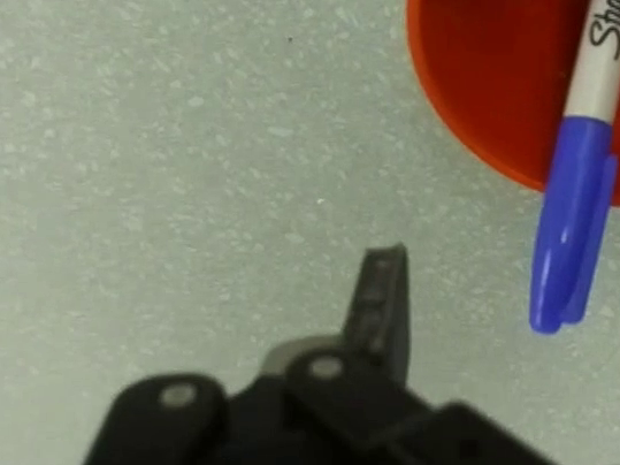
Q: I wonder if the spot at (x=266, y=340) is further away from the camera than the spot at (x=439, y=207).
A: yes
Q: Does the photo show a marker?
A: yes
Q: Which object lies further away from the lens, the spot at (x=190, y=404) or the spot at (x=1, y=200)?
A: the spot at (x=1, y=200)
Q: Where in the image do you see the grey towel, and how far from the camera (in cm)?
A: The camera can't see the grey towel from here.
